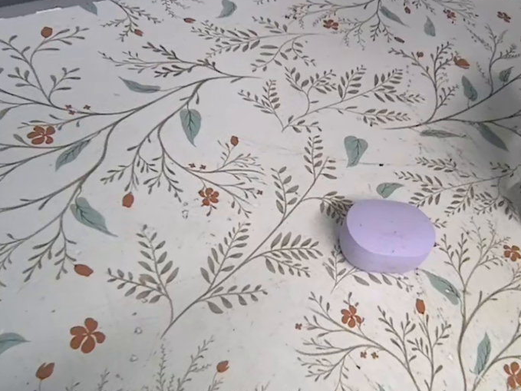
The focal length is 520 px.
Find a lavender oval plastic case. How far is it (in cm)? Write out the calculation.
Location: (388, 236)
Opposite edges: (338, 236), (435, 236)
Size in the image = 435 - 338 = 97 px
Actual size: about 6.2 cm
Distance = focal length * actual size / size in the image = 520 * 6.2 / 97 = 33.2 cm
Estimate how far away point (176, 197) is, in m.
0.322
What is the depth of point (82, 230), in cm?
29.4
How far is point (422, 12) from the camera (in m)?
0.519
